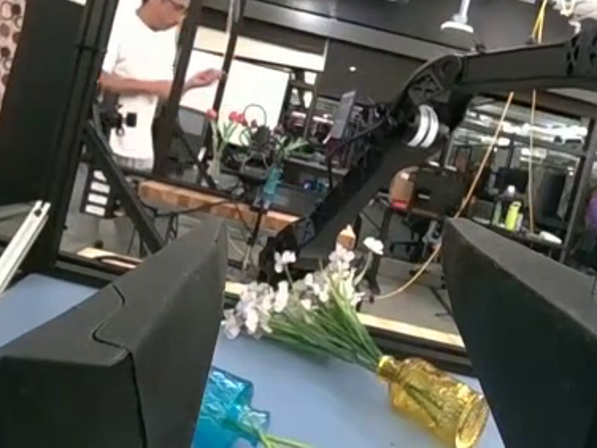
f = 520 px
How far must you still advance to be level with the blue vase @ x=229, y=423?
237 millimetres.
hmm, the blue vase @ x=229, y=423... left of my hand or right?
Left.
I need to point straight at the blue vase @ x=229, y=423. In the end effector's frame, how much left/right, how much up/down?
Left by 71 millimetres, down by 311 millimetres.
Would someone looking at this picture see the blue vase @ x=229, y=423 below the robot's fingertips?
Yes.
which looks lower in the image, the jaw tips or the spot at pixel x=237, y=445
The spot at pixel x=237, y=445.
